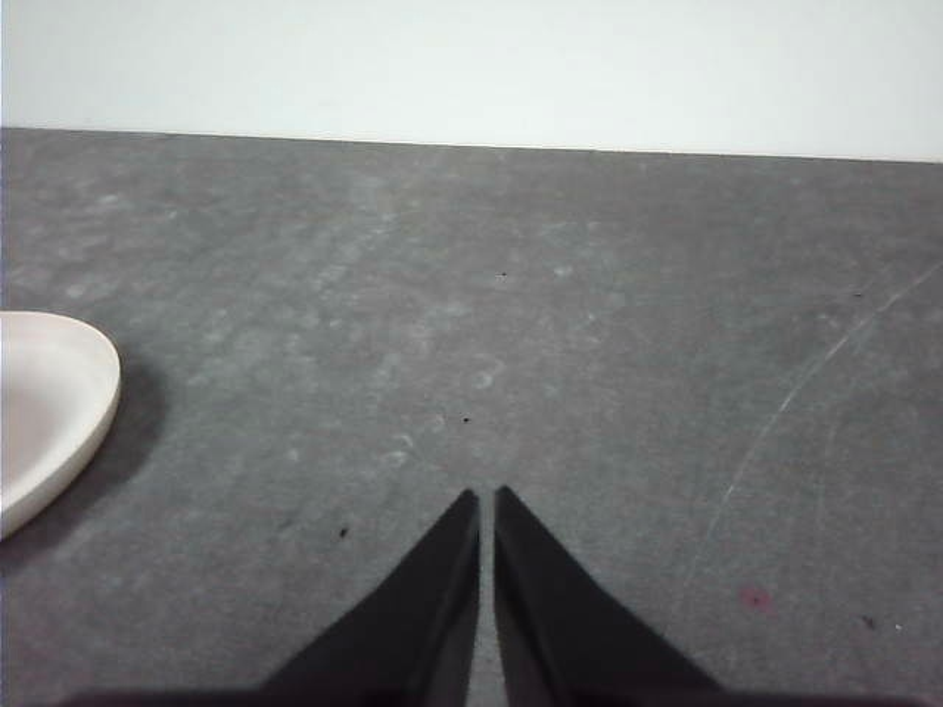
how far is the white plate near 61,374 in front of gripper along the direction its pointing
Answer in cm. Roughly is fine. Close to 24 cm.
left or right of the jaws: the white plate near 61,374 Left for the white plate near 61,374.
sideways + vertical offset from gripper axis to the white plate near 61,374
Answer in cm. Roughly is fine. Shift 24 cm to the left and 8 cm down.
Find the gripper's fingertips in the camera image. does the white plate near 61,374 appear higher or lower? In the camera image, the white plate near 61,374 appears higher than the gripper's fingertips.
